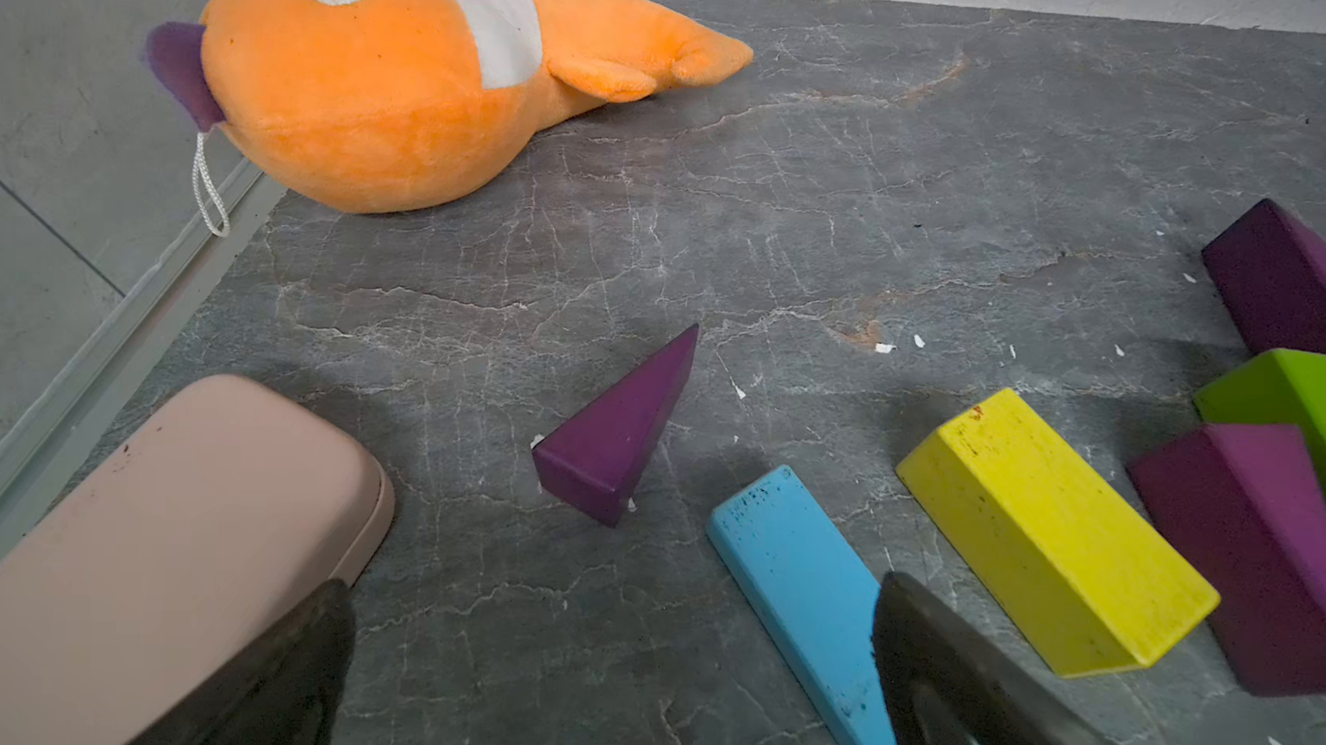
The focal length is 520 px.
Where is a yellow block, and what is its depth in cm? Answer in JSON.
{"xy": [1086, 577], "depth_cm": 12.4}
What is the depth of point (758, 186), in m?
0.243
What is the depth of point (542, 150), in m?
0.259
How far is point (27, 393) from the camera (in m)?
0.229
